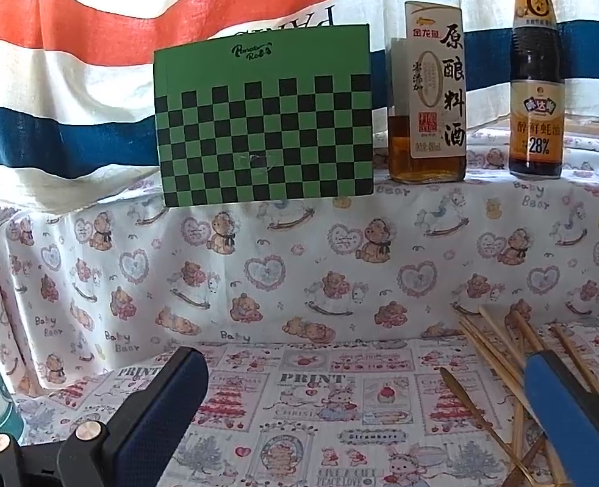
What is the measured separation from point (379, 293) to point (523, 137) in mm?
214

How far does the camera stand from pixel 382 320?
13.09 inches

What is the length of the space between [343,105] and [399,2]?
0.116 metres

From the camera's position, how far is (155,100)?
0.276 metres

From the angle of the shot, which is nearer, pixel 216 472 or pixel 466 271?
pixel 216 472

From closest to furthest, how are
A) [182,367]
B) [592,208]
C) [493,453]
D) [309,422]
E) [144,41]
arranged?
[182,367] → [493,453] → [309,422] → [592,208] → [144,41]

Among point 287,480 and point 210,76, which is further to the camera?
point 210,76

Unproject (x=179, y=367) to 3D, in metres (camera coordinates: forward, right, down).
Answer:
(0.097, -0.034, 0.034)

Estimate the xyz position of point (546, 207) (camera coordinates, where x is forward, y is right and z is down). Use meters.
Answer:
(0.285, 0.222, -0.033)

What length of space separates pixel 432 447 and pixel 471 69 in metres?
0.353

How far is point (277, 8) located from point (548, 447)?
1.555 feet

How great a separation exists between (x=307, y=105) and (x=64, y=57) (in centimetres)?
26.4

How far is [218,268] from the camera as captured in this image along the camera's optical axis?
33.6 cm

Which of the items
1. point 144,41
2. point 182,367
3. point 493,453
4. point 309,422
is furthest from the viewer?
point 144,41

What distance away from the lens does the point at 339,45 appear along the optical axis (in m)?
0.246

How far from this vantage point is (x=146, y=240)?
0.334m

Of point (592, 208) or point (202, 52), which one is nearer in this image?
point (202, 52)

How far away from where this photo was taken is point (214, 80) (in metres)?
0.265

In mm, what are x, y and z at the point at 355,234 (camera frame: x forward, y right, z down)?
(311, 46, -8)

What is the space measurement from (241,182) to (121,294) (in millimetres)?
174

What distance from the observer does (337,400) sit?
26.8 cm

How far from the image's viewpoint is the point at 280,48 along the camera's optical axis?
0.826ft

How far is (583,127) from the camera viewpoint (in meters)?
0.395
